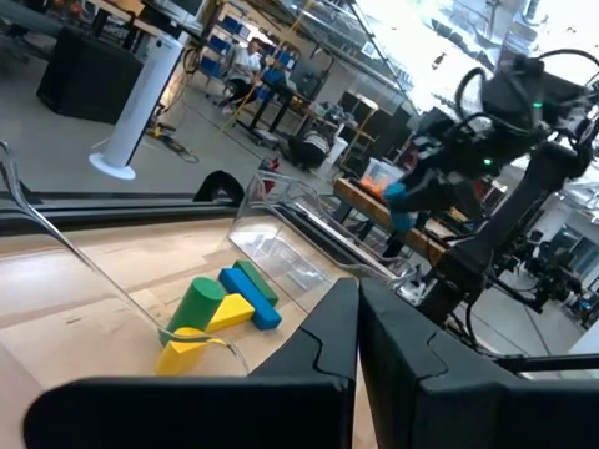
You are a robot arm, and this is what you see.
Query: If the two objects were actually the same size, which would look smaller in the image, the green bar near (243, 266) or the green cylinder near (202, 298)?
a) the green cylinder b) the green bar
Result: b
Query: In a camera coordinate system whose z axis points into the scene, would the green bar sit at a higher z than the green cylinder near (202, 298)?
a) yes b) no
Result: a
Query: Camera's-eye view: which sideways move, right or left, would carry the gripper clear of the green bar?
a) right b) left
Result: a
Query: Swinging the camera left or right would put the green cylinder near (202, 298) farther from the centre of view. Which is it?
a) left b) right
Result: b
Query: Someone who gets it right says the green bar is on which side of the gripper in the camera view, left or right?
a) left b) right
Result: a
